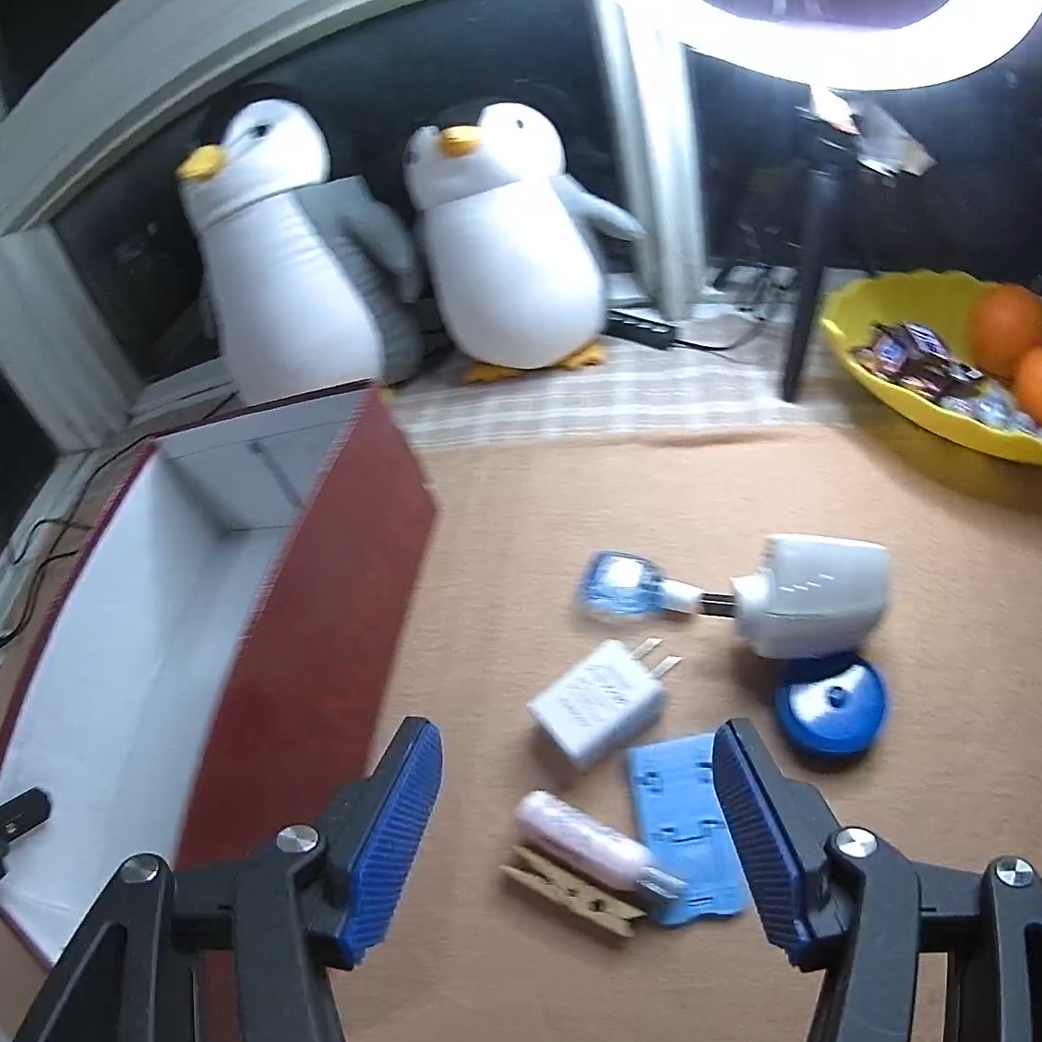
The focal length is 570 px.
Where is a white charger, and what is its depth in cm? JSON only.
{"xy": [610, 697], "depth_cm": 23.2}
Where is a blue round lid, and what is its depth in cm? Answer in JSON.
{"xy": [831, 700], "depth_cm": 22.3}
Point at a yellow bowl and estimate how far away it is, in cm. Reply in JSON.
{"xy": [939, 301], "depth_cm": 35.0}
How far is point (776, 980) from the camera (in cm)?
17.2
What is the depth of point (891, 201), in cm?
35.6
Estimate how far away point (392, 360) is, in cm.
41.0
